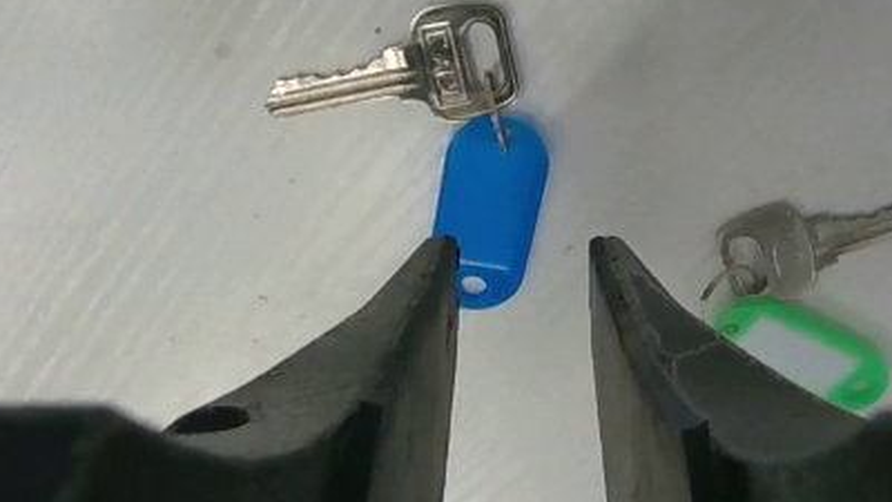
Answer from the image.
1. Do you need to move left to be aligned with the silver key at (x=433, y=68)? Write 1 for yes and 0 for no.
1
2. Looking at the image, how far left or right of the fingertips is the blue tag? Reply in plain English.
Estimate: 0.7 centimetres to the left.
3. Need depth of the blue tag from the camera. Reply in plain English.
Maybe 18.3 centimetres.
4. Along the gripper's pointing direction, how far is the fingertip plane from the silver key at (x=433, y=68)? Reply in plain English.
Around 4.4 centimetres to go.
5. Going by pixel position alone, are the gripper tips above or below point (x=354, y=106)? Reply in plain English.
In the photo, the gripper tips are below point (x=354, y=106).
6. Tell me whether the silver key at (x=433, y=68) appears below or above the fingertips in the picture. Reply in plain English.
In the picture, the silver key at (x=433, y=68) is above the fingertips.
